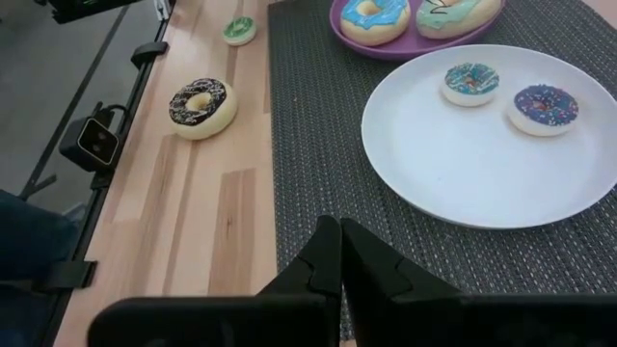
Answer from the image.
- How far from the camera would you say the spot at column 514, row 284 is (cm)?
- Approx. 21.4 cm
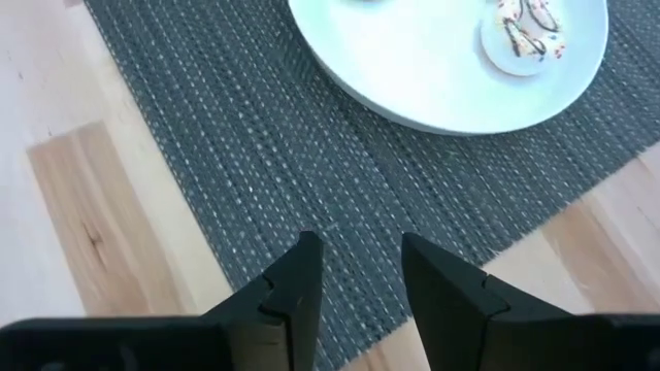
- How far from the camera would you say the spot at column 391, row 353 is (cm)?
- Approx. 16.1 cm
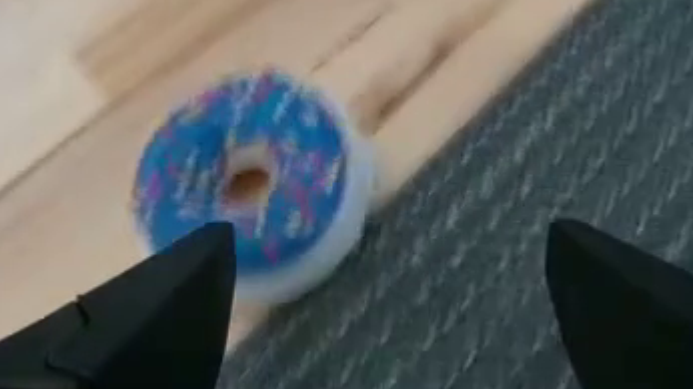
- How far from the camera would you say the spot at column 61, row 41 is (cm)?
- Approx. 17.1 cm
